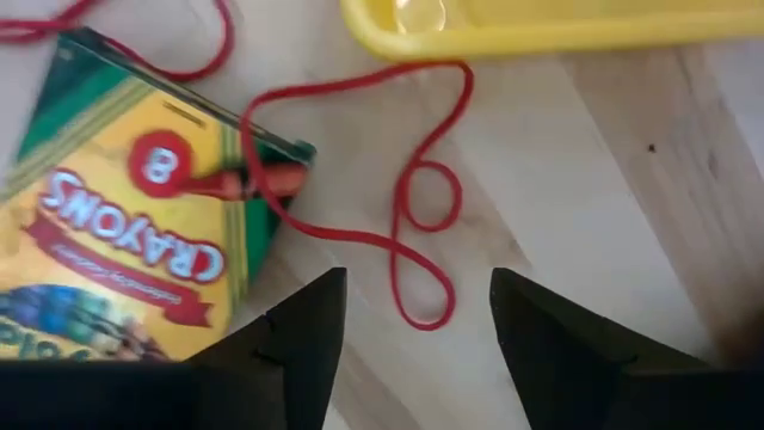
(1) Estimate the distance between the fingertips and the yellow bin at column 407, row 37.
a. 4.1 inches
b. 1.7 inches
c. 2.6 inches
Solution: c.
